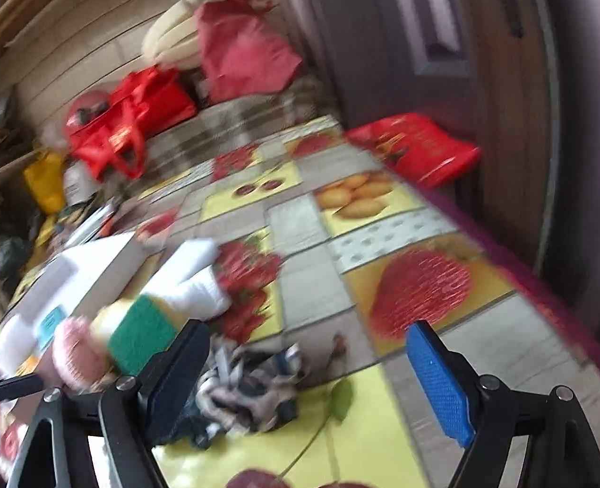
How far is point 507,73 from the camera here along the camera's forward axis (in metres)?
0.222

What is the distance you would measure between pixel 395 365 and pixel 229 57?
775 mm

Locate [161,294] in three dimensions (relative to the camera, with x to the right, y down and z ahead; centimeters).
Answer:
(-13.4, 4.8, 25.7)

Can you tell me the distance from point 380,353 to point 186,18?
905 mm

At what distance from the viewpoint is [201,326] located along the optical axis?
0.109 meters

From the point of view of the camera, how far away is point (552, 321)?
0.398 feet

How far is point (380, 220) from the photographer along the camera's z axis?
0.264 metres

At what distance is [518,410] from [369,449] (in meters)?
0.092

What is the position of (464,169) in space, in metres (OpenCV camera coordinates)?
(0.332, -0.151, 0.511)

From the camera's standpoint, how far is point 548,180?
234mm

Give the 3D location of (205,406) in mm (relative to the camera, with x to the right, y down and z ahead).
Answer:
(-51, 87, 133)

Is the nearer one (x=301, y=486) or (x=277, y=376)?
(x=301, y=486)

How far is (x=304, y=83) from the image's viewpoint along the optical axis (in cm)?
66.7

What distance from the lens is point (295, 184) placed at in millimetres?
402

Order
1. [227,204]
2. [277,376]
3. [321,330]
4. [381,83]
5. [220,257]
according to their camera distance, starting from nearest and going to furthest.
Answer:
[277,376], [321,330], [220,257], [227,204], [381,83]

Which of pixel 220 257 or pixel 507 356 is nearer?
pixel 507 356

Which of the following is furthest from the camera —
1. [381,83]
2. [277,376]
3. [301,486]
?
[381,83]

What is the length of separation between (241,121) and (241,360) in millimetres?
695

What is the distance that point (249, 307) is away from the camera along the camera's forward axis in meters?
0.235

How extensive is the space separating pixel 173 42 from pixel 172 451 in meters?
0.927

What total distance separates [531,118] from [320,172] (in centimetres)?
29.3

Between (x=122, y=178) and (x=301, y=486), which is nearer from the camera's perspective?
(x=301, y=486)

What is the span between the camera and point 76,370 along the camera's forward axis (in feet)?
0.555
